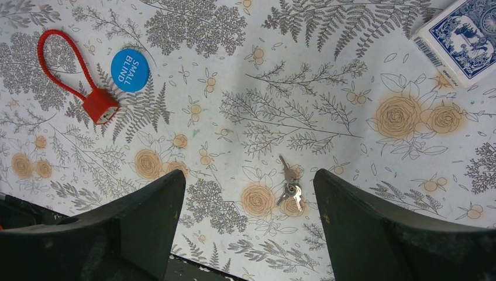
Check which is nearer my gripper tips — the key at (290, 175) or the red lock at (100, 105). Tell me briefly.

The key sits closer.

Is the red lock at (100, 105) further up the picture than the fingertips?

Yes.

